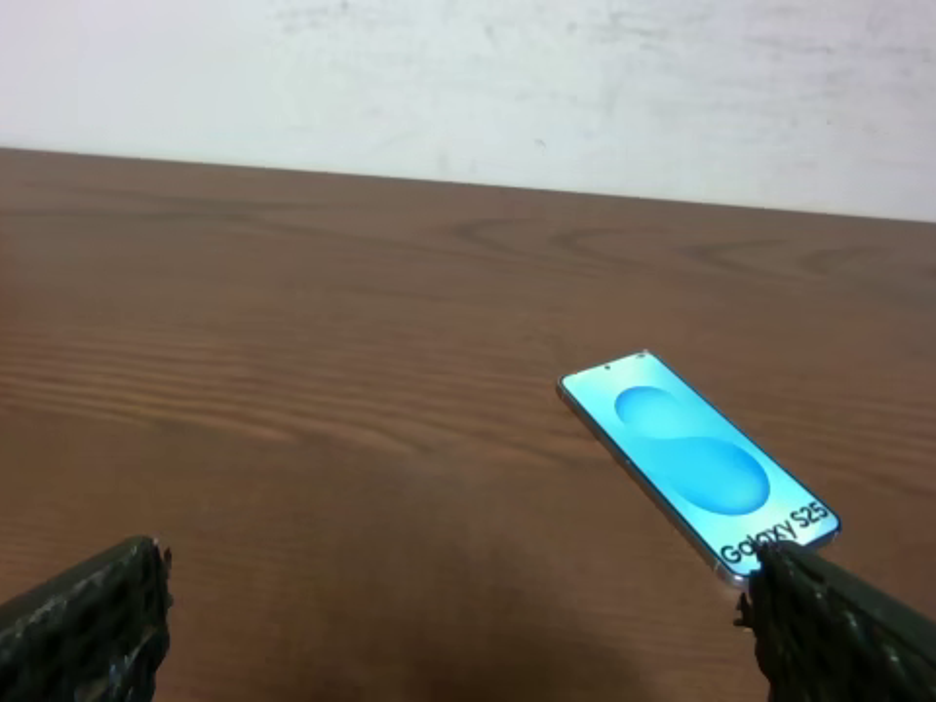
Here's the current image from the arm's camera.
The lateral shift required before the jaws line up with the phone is 0.132 m to the right.
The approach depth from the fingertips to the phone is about 0.171 m.
